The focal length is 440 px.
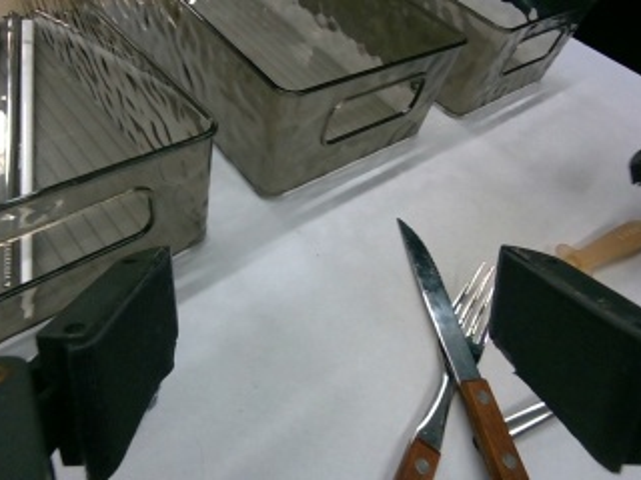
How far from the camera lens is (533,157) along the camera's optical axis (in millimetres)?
355

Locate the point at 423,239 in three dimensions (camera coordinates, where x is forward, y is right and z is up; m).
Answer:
(0.272, 0.063, 0.001)

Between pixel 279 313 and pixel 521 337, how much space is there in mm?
143

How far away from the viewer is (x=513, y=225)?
299 mm

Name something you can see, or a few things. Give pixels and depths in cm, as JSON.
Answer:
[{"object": "knife", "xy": [449, 331], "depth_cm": 22.9}, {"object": "metal spoon", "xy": [527, 419], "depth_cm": 21.2}]

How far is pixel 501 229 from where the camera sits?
29.3 cm

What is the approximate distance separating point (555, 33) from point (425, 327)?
0.989 feet

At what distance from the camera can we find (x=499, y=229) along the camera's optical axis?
29.3cm

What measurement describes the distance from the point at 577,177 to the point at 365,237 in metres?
0.203

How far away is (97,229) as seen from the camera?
22.2cm

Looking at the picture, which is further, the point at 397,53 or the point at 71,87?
the point at 397,53

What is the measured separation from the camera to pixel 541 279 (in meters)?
0.084

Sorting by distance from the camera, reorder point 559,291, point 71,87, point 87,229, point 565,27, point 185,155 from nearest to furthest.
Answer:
point 559,291
point 185,155
point 87,229
point 71,87
point 565,27

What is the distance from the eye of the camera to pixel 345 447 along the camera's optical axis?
18.7 centimetres

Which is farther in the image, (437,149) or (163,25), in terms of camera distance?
(437,149)

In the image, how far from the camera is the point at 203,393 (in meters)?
0.187

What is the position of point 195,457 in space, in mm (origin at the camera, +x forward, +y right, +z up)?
(171, -50, -87)

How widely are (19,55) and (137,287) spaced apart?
0.308 m
